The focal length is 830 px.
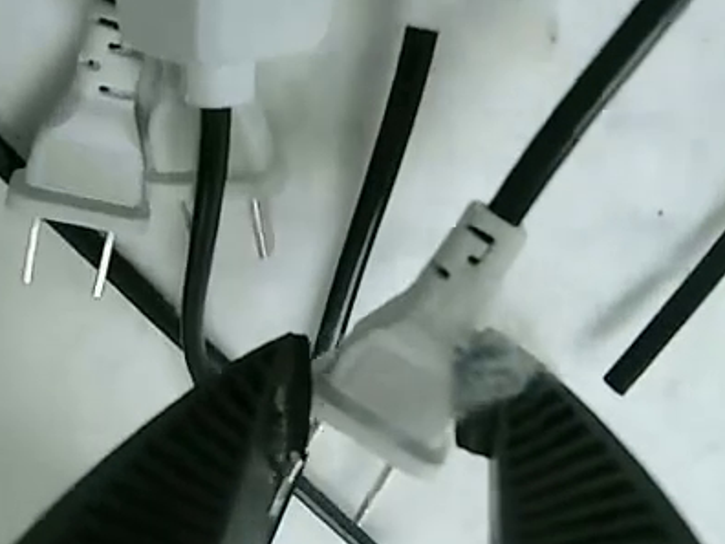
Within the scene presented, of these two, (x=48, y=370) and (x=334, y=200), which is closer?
(x=334, y=200)

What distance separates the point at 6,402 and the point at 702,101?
0.504ft

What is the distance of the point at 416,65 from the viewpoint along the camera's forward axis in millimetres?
135

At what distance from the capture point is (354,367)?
0.400ft

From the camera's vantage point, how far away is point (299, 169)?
153 millimetres

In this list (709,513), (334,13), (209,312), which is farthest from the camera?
(709,513)

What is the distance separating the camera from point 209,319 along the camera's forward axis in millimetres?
170

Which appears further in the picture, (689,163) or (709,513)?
(709,513)

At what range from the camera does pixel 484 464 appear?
0.186 metres

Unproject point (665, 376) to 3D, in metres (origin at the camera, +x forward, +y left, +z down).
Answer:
(0.172, -0.062, 0.021)

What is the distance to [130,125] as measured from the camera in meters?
0.139

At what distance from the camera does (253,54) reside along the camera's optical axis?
0.116m

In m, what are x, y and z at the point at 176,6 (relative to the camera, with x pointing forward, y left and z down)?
(0.108, 0.024, -0.035)

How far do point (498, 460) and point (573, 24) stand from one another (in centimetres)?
7.4

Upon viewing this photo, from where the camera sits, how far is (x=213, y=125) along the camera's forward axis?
0.129m

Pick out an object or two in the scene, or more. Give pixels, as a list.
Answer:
- black cable [209, 202]

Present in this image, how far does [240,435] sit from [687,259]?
0.312 feet

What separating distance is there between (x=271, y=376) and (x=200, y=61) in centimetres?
4.6
